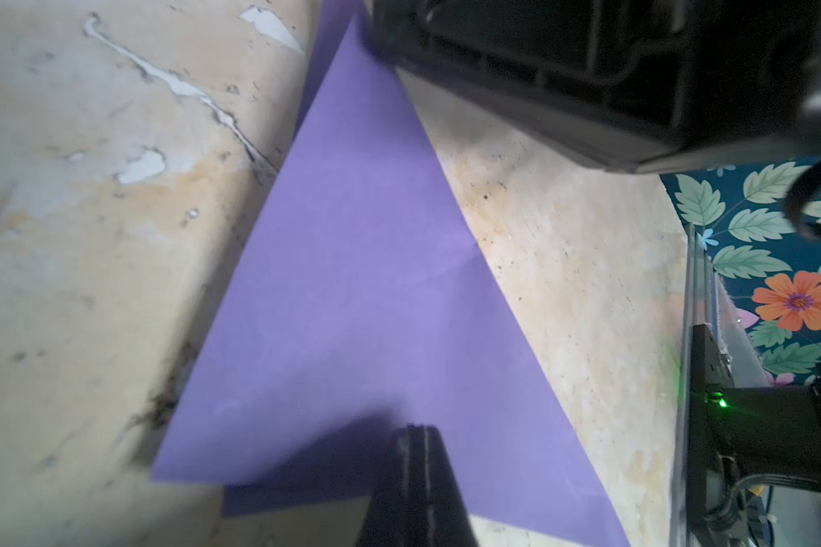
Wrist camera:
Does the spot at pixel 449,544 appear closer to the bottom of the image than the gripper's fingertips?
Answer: Yes.
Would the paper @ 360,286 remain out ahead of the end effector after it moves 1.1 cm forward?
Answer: yes
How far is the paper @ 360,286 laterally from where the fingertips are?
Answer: About 18 mm to the left.
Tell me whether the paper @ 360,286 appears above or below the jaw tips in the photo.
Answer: In the photo, the paper @ 360,286 is above the jaw tips.
